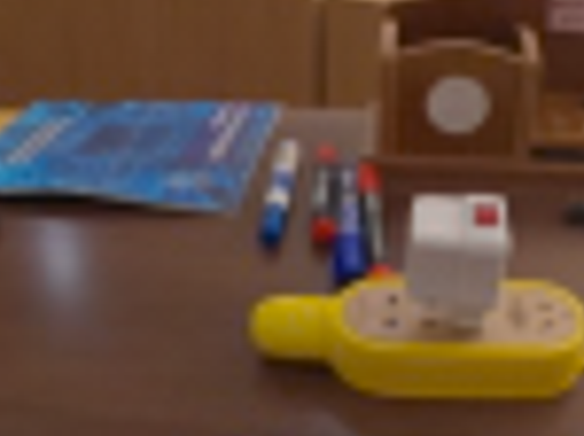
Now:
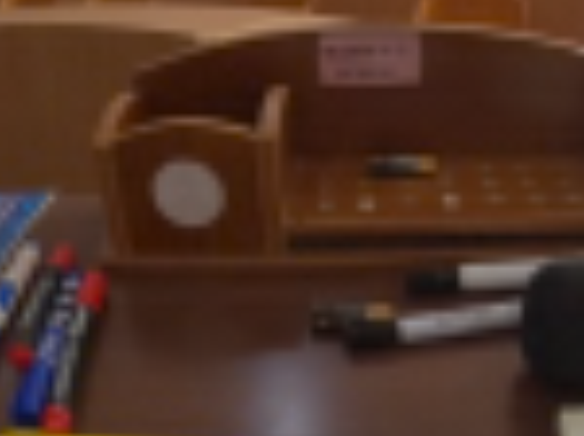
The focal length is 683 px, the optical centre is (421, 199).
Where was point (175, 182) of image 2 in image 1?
[447, 94]
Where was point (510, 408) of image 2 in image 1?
out of view
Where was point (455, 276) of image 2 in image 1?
out of view
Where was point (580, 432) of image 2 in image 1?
out of view
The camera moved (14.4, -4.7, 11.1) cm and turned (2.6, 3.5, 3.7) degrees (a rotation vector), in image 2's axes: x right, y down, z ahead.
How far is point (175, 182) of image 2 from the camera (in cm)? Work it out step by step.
Match in image 1: (447, 94)
Lens distortion: too large to triangulate
Depth by eye: about 42.5 cm
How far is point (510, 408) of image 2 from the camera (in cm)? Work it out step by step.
Match in image 1: out of view, so can't triangulate
Depth by eye: about 34.9 cm
